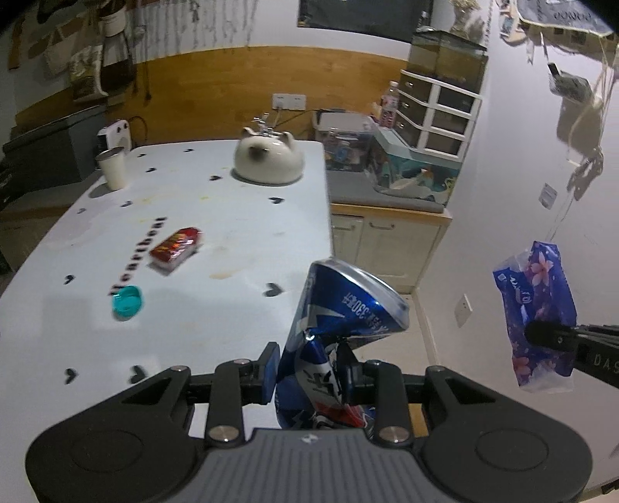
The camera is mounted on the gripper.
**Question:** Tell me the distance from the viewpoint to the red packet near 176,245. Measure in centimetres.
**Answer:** About 43.8 centimetres from the camera.

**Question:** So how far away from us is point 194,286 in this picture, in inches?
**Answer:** Roughly 16.4 inches from the viewpoint.

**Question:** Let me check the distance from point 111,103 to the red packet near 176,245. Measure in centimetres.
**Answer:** That's roughly 152.2 centimetres.

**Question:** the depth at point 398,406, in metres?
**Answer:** About 0.072 metres from the camera.

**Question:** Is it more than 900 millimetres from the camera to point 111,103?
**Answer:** yes

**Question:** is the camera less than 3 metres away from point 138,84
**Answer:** yes

